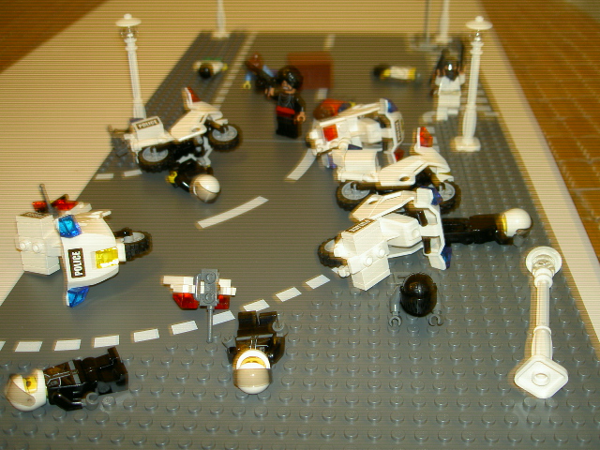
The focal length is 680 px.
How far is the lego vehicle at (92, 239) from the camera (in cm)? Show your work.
Opposite edges: (40, 184), (139, 256)
Actual size ≈ 5.5 cm
Apparent size = √((139 - 40)² + (256 - 184)²) = 122 px
Distance from the camera = focal length × actual size / apparent size = 680 × 5.5 / 122 = 30.7 cm
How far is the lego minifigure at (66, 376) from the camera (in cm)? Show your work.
Opposite edges: (9, 402), (126, 369)
Actual size ≈ 4.4 cm
Apparent size = √((126 - 9)² + (402 - 369)²) = 122 px
Distance from the camera = focal length × actual size / apparent size = 680 × 4.4 / 122 = 24.5 cm
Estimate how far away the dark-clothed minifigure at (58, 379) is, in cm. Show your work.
Opposite edges: (8, 401), (127, 369)
Actual size ≈ 4.4 cm
Apparent size = √((127 - 8)² + (401 - 369)²) = 123 px
Distance from the camera = focal length × actual size / apparent size = 680 × 4.4 / 123 = 24.3 cm
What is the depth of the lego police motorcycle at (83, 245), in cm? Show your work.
Opposite edges: (40, 184), (138, 257)
Actual size ≈ 5.5 cm
Apparent size = √((138 - 40)² + (257 - 184)²) = 122 px
Distance from the camera = focal length × actual size / apparent size = 680 × 5.5 / 122 = 30.7 cm
